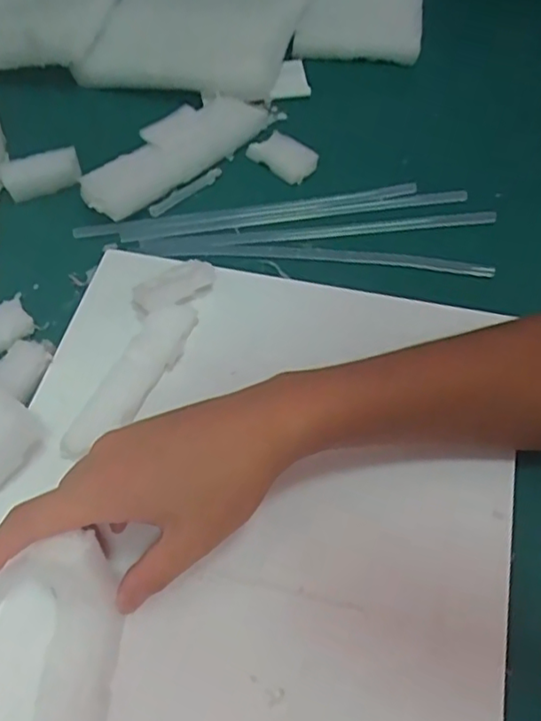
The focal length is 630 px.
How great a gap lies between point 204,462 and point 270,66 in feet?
1.396

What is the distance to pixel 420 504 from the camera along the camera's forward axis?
35.5cm

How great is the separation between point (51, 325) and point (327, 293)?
197mm

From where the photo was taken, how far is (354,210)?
490mm

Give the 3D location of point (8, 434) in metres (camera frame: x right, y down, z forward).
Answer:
(-0.147, 0.042, 0.352)

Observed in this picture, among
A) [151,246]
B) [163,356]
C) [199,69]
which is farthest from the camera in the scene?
[199,69]

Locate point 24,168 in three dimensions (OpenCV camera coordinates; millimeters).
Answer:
(-193, -150, 496)

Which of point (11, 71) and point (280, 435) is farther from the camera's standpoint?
point (11, 71)

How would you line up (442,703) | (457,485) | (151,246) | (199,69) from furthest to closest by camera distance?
(199,69), (151,246), (457,485), (442,703)

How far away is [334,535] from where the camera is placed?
0.347 meters

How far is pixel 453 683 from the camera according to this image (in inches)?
12.08

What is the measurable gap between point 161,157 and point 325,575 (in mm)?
342

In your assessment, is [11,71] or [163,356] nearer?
[163,356]

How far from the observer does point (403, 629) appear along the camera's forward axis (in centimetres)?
32.0

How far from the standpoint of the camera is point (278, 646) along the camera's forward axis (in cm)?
31.8

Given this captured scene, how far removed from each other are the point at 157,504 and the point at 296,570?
0.093 meters

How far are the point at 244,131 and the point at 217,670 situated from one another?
1.364 feet

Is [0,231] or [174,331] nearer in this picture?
[174,331]

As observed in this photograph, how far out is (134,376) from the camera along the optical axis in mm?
396

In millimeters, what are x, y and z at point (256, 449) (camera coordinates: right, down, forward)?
(-7, 43, 303)

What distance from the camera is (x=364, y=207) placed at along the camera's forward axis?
493 millimetres

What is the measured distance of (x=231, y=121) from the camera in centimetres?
53.9

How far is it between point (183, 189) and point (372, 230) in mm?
154
